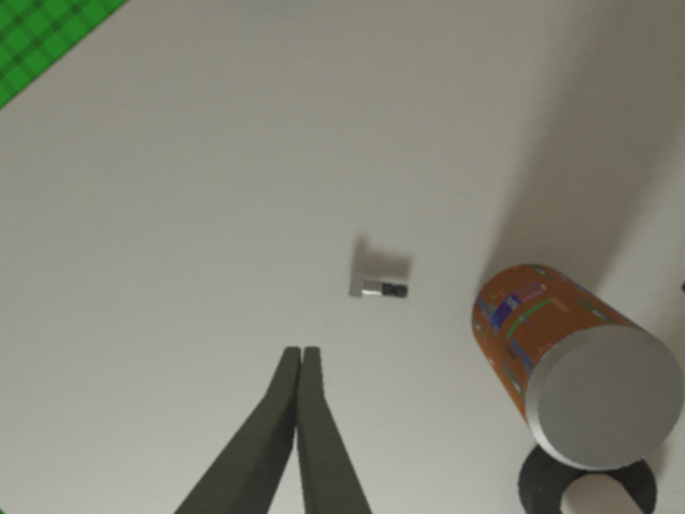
The bolt at (375, 288) appears at a camera distance of 12.9in.
Measured from the camera, point (535, 70) is 12.0in away.
The estimated depth of point (528, 222) from the camera is 12.9in.
